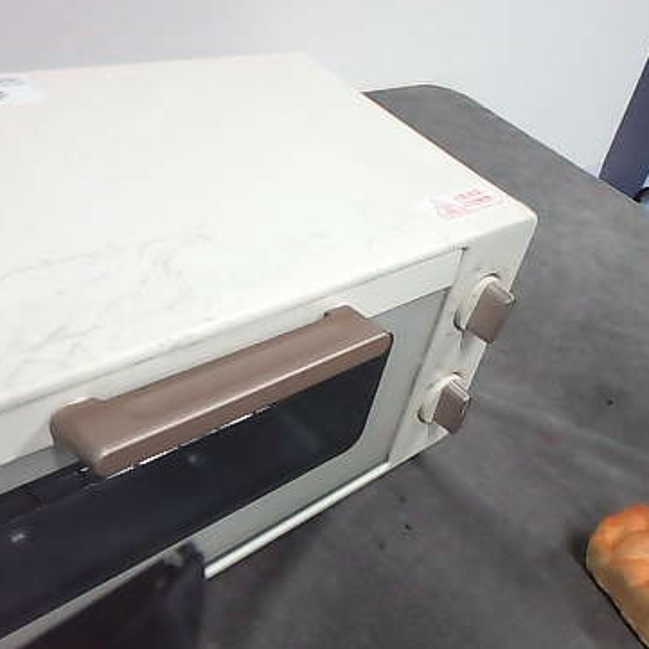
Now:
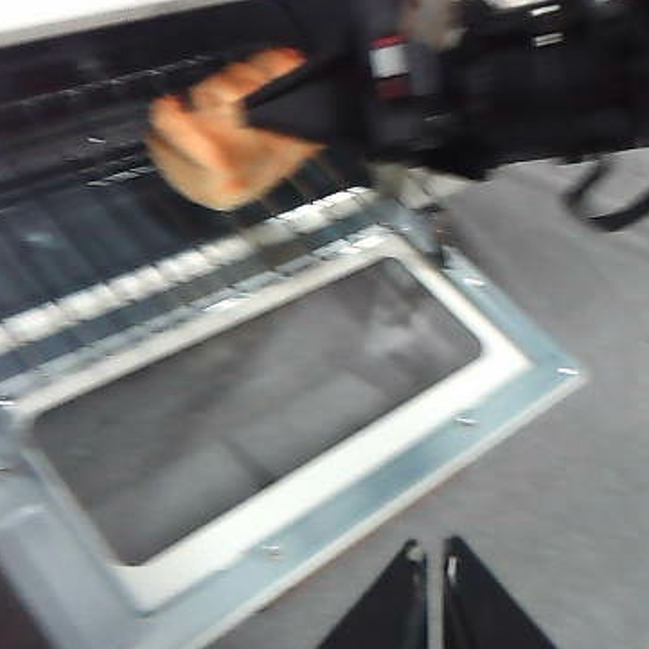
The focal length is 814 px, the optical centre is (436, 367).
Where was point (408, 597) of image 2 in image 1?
on the gripper
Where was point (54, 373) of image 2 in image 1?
out of view
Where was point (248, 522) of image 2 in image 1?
out of view
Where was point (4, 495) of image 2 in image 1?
out of view
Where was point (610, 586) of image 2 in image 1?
out of view
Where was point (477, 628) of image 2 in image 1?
on the gripper
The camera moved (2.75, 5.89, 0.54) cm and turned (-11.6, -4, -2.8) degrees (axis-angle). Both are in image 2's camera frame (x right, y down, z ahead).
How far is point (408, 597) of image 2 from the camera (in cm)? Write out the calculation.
In image 1: it moves with the camera, so can't triangulate
Depth by eye ≈ 9.7 cm
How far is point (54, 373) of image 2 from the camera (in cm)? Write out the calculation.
In image 1: out of view, so can't triangulate
Depth by eye ≈ 39.4 cm
